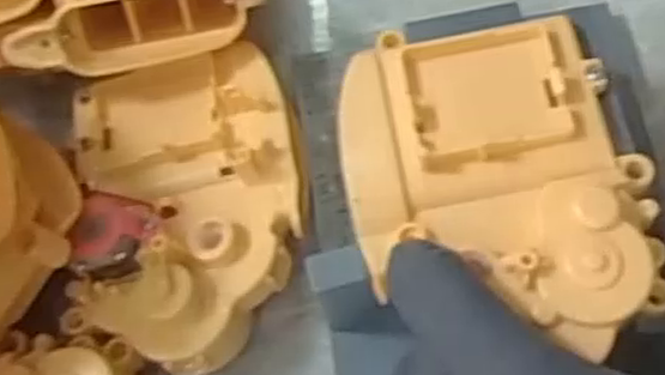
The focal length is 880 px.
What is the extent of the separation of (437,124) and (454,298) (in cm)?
5.3

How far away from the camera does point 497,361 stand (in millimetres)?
189

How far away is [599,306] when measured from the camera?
0.656ft

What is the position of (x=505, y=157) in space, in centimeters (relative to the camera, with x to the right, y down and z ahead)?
(4.4, -0.8, 22.3)

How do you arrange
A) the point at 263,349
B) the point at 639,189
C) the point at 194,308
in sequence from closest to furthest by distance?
the point at 639,189 < the point at 194,308 < the point at 263,349

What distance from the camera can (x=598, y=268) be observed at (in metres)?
0.200

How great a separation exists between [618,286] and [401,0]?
15.1 centimetres

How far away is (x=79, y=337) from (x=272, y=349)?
0.187ft

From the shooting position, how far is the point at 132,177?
10.62 inches

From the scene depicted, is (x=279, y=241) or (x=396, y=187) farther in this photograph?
(x=279, y=241)

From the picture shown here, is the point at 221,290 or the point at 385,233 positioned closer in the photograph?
the point at 385,233

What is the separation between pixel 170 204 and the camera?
26.3 centimetres

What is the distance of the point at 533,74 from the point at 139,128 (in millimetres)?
124

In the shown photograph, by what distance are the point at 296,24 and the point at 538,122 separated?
12.0 centimetres

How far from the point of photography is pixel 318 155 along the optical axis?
28.6 centimetres

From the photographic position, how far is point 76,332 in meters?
0.254

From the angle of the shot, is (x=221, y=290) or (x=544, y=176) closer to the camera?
(x=544, y=176)

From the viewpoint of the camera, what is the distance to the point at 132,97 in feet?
0.930

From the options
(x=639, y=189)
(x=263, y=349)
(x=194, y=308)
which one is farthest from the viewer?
(x=263, y=349)

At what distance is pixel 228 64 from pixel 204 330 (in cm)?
8.4

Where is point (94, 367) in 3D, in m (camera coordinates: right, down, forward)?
(-0.064, 0.048, 0.238)

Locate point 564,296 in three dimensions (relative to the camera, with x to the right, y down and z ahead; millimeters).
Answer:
(54, 25, 202)

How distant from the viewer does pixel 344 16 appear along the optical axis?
0.315 m
